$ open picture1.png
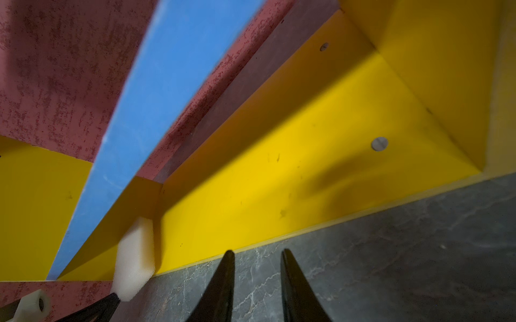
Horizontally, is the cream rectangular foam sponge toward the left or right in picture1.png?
Left.
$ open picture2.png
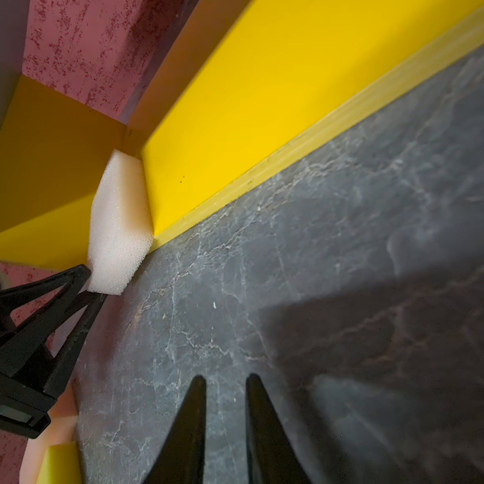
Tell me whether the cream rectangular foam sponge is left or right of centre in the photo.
Left.
